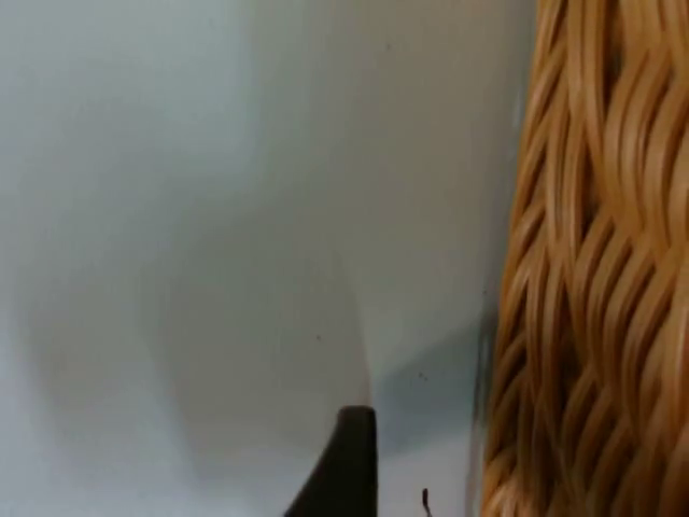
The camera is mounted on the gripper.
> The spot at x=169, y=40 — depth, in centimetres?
It's about 9 centimetres away.
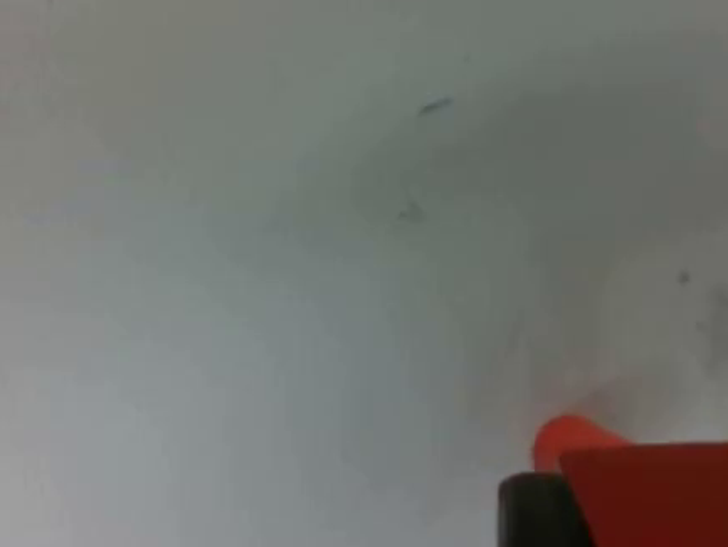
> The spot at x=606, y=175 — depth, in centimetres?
It's about 36 centimetres away.
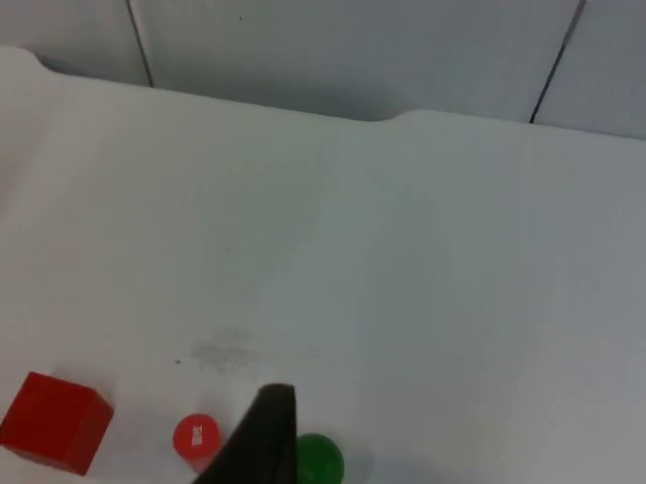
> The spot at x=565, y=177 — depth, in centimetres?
It's about 58 centimetres away.
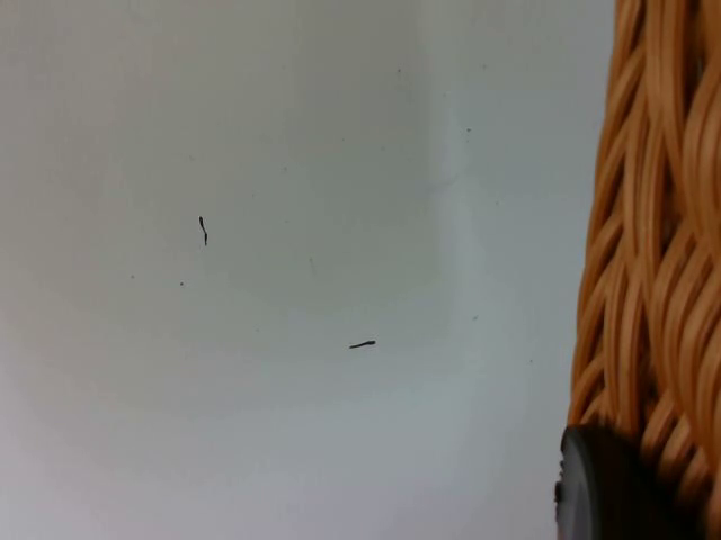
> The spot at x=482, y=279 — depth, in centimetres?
It's about 38 centimetres away.
